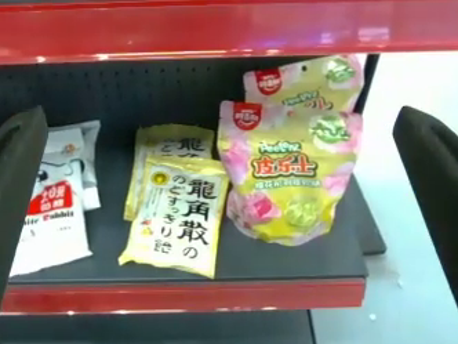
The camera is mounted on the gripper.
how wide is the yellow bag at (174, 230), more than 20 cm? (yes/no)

no

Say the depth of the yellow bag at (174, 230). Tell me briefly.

I'd estimate 64.7 cm.

